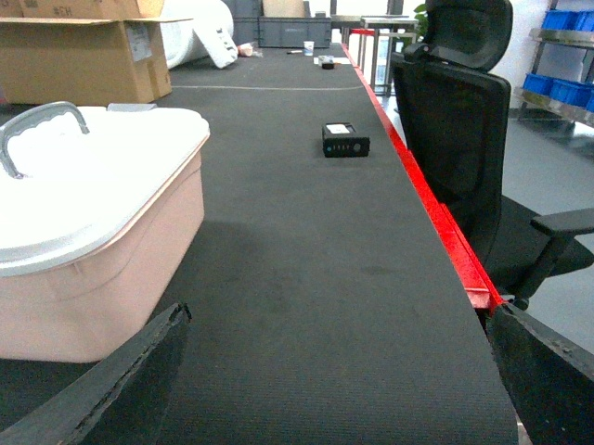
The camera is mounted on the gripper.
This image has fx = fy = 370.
Operator: what is distance of the box near (x=102, y=279) to the camera
Report lengths in inches.
Robot: 11
Operator: How far is the box near (x=102, y=279) laterally from where the fingertips are in inches? Use signs: + is right.
Robot: -7
